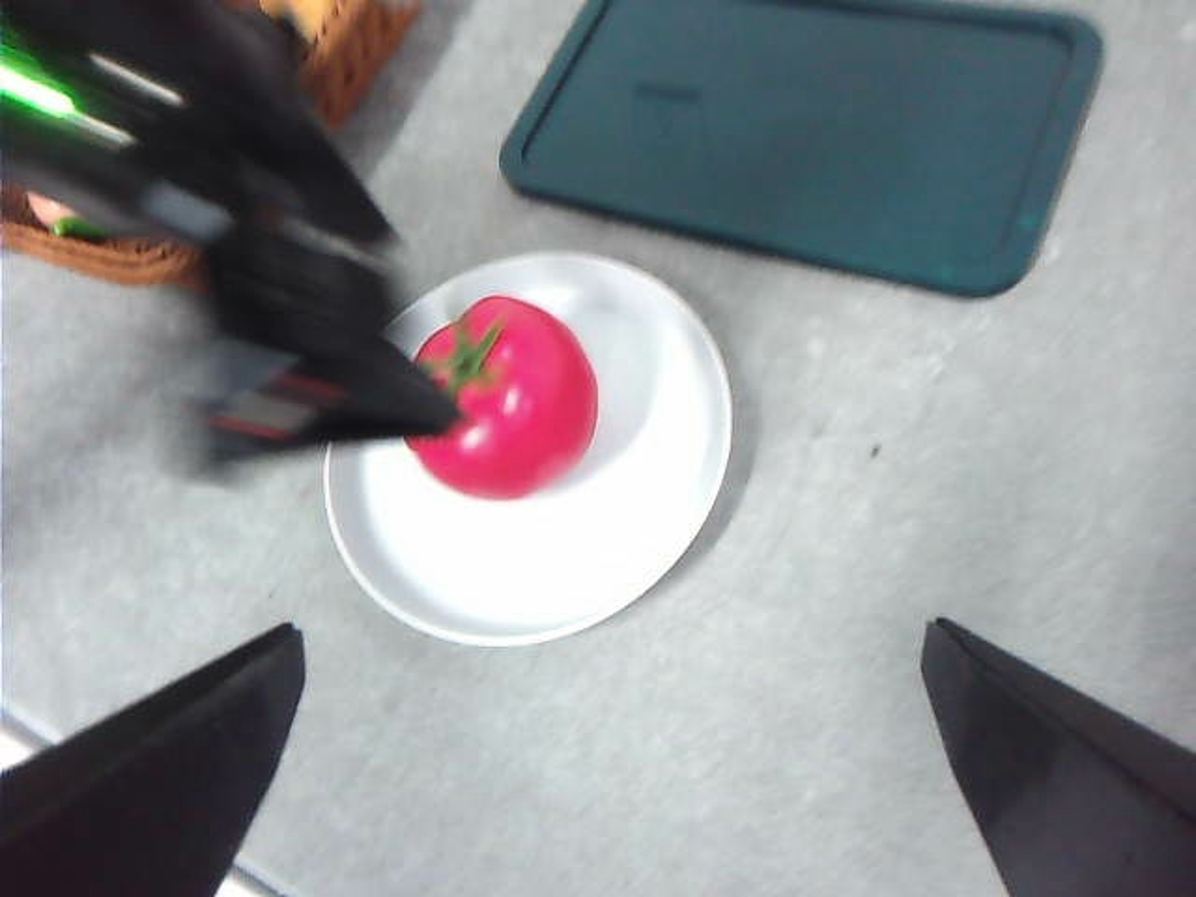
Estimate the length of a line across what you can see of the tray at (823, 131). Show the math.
True size: about 27.1 cm
Opposite edges: (553, 56), (1070, 166)
Size in the image = sqrt((1070 - 553)^2 + (166 - 56)^2) = 529 px
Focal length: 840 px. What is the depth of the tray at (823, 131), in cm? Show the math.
Distance from the camera = focal length * true size / size in the image = 840 * 27.1 / 529 = 43.0 cm
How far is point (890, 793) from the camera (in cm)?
29.7
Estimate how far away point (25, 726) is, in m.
0.40
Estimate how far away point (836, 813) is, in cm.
29.8
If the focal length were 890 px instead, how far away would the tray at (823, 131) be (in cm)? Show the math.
Distance from the camera = focal length * true size / size in the image = 890 * 27.1 / 529 = 45.6 cm
